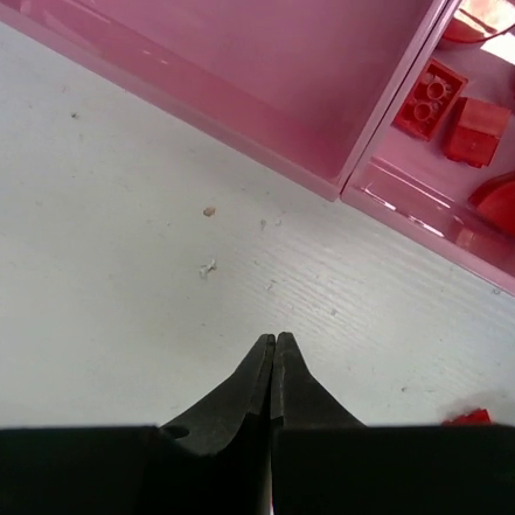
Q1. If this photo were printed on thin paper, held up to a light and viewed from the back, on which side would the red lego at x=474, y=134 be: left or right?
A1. left

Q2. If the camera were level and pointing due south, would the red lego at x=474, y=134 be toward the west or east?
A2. west

